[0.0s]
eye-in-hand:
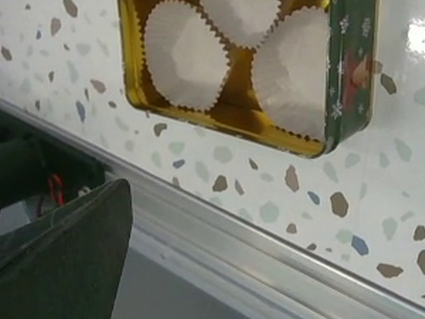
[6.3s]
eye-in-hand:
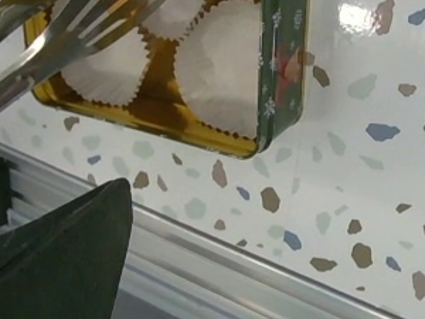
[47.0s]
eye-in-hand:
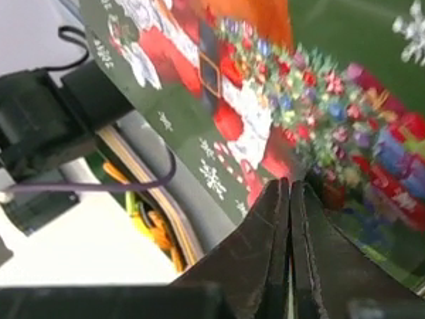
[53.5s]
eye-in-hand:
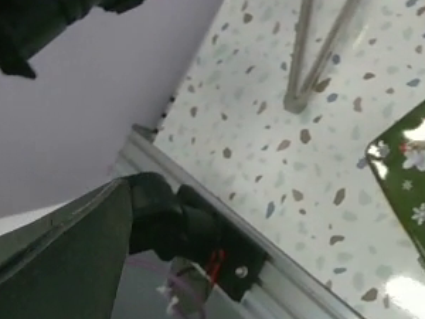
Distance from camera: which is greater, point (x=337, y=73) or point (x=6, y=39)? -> point (x=337, y=73)
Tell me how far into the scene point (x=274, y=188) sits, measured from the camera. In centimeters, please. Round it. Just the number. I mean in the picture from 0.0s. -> 42
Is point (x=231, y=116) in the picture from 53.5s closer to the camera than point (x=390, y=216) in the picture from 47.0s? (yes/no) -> no
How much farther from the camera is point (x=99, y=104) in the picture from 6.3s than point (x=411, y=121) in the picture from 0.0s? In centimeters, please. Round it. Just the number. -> 6
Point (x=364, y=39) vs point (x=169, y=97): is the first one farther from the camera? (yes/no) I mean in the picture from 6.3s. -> no
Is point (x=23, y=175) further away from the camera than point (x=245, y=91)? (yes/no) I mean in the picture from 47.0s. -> yes
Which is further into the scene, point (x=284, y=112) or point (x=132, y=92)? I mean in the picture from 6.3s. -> point (x=132, y=92)
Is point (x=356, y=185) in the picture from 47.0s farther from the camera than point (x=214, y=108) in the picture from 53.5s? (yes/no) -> no
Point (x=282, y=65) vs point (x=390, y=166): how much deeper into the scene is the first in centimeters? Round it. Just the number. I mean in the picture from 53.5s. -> 25
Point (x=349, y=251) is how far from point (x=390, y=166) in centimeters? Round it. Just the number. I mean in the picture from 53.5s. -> 13
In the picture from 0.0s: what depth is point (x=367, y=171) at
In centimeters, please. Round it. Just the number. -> 36
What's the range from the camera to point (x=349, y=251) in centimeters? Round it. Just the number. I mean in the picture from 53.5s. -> 58
